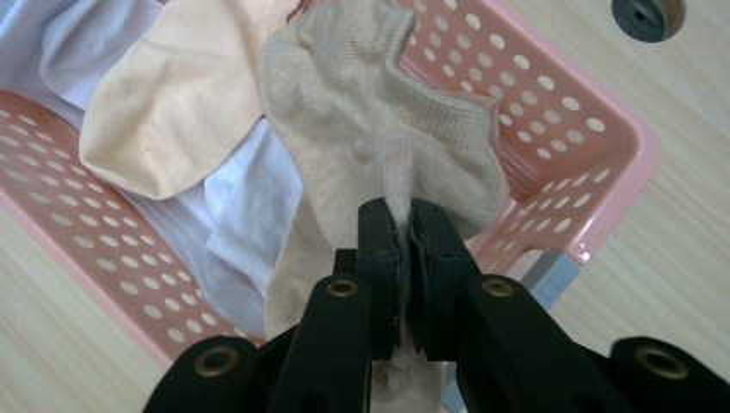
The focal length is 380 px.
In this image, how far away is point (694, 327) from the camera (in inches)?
9.19

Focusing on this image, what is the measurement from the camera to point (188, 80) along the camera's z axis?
223 mm

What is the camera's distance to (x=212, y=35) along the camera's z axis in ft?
0.740

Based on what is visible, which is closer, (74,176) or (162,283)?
(162,283)

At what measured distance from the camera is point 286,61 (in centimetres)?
13.8

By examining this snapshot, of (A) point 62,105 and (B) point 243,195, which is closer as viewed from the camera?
(B) point 243,195

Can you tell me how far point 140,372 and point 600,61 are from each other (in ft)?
1.185

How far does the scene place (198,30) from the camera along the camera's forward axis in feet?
0.734

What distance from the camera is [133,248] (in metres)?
0.195

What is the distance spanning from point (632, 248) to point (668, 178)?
5.3 cm

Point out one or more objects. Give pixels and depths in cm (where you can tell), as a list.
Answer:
- peach sock (178, 104): 22.2 cm
- small dark round fitting (648, 16)
- beige sock (379, 129)
- basket (594, 147): 18.3 cm

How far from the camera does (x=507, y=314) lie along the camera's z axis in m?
0.063

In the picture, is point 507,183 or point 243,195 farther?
point 507,183

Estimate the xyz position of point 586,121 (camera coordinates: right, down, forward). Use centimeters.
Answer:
(10.5, -4.0, 17.6)

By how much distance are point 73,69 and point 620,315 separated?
1.206ft

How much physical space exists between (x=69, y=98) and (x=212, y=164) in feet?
0.328

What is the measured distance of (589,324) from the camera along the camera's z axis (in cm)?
23.3

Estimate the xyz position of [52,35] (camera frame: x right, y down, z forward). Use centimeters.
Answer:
(-17.1, -9.4, 20.3)
